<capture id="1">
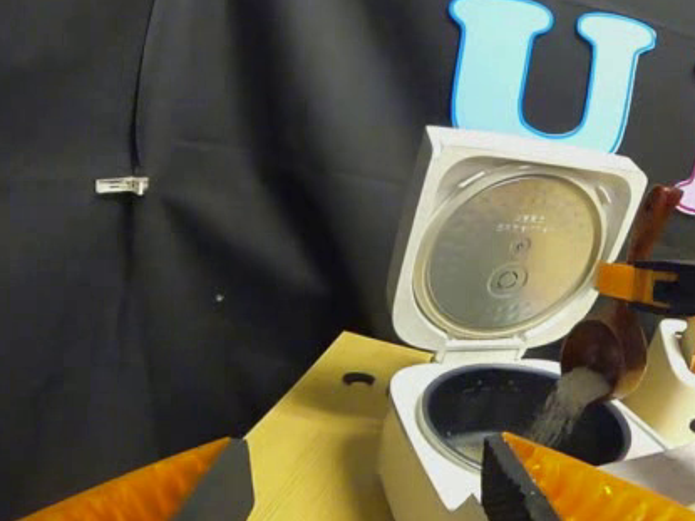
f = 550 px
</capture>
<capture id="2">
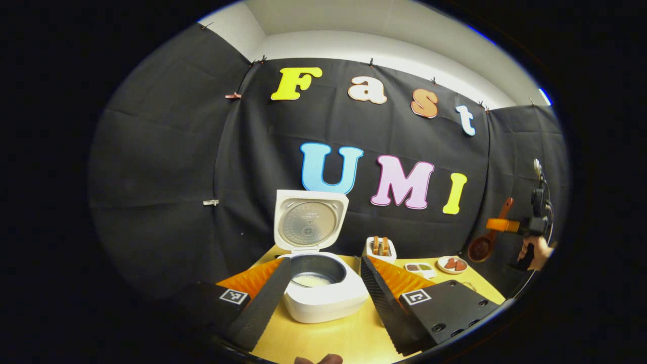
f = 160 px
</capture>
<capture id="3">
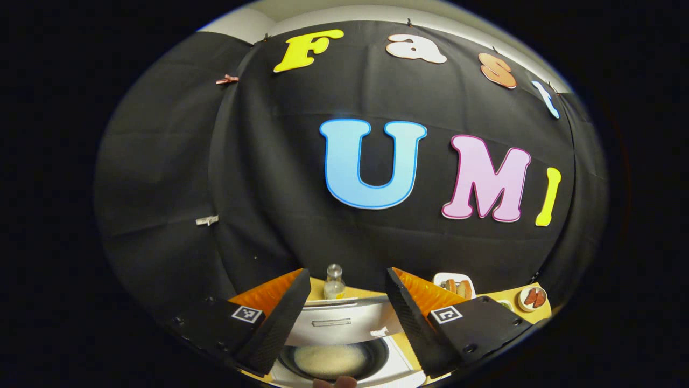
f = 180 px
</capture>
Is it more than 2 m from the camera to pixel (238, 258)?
Nope
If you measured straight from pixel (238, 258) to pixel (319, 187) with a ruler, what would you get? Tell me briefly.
Close to 0.588 m.
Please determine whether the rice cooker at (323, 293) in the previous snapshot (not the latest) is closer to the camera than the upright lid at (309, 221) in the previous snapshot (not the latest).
Yep
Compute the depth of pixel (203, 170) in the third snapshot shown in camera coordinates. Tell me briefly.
Somewhere near 0.537 m.
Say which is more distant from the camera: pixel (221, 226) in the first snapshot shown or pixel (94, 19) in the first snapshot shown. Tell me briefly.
The more distant is pixel (221, 226) in the first snapshot shown.
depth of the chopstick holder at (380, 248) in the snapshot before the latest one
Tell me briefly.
It's roughly 0.575 m from the lens.
